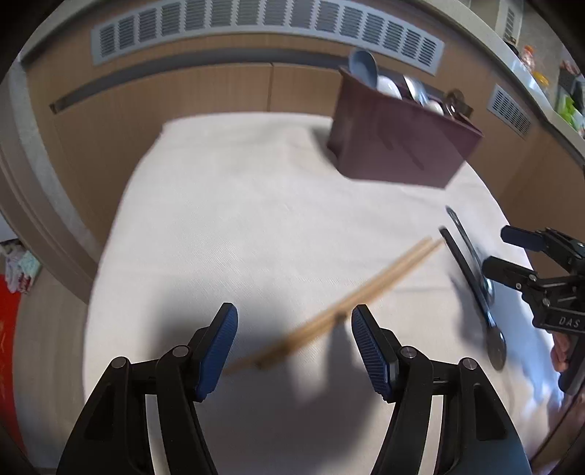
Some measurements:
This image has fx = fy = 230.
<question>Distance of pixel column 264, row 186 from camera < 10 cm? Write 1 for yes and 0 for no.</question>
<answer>0</answer>
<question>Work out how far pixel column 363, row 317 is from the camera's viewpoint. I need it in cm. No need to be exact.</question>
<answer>10</answer>
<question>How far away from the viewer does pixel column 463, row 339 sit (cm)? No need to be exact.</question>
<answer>14</answer>
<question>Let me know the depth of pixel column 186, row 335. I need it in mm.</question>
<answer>122</answer>
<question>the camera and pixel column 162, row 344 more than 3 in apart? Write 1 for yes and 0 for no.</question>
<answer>1</answer>
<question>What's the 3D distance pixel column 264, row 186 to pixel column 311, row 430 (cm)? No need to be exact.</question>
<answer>20</answer>
